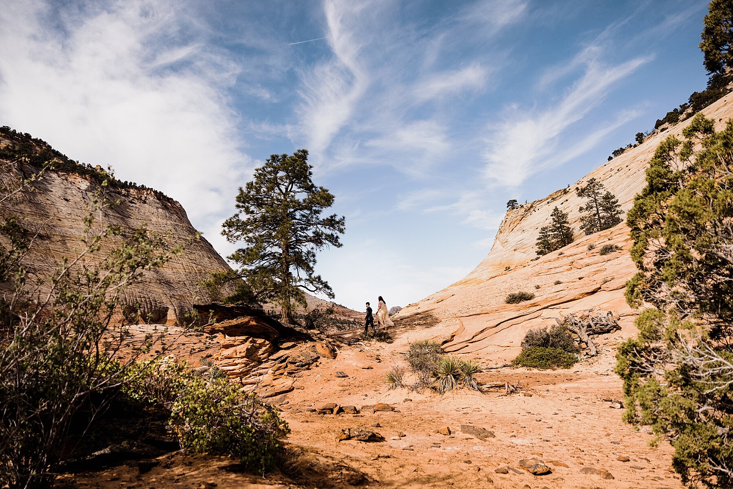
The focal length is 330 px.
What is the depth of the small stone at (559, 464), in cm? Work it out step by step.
Edges: (548, 462), (567, 464)
Real span ≈ 32.2 cm
Span in pixels = √((567 - 548)² + (464 - 462)²) = 19 px
Depth = focal length × real span / span in pixels = 330 × 32.2 / 19 = 559.3 cm
